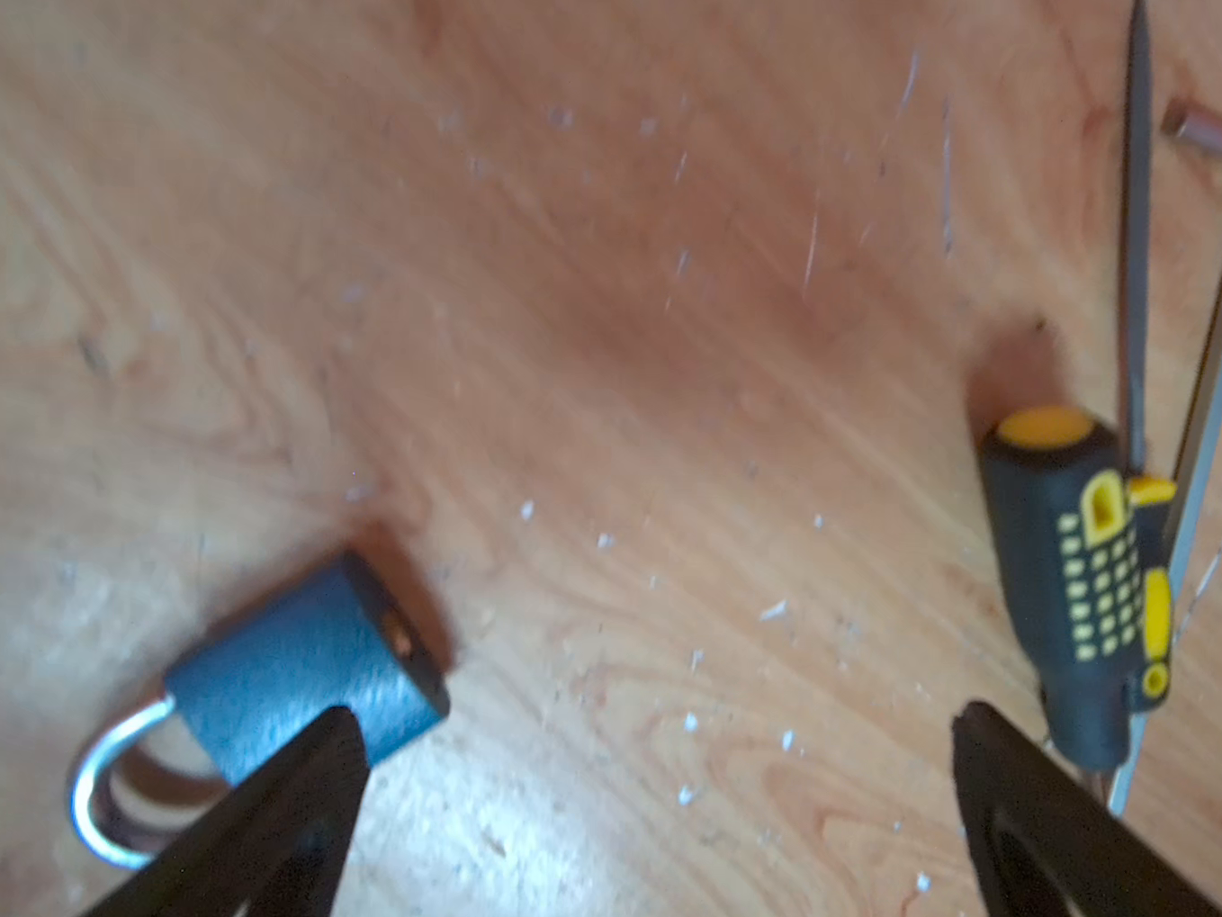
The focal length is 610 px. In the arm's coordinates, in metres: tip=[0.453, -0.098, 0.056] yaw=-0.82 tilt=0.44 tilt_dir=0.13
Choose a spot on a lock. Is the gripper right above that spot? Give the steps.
Lock: at (330, 648)
Going straight down, the gripper lands at: (596, 607)
Offset right in the picture ≈ -0.051 m
Offset up in the picture ≈ 0.005 m, ignoring height (the point only appears below the landing spot because of the viewpoint)
Picture right, in the arm's axes = (cos(yaw), sin(yaw)) = (cos(-0.82), sin(-0.82)) = (0.682, -0.731)
Picture up, in the arm's axes = (-sin(yaw), cos(yaw)) = (0.731, 0.682)
Move = offset right × picture right + offset up × picture up = -0.051 × (0.682, -0.731) + 0.005 × (0.731, 0.682) = (-0.031, 0.041) m
Goal = tip + move = (0.453, -0.098) + (-0.031, 0.041) = (0.422, -0.057) m
Length of the move = √((-0.031)² + 0.041²) = 0.051 m
Lined up (within 0.02 m)? 0.051 ≥ 0.02, so no
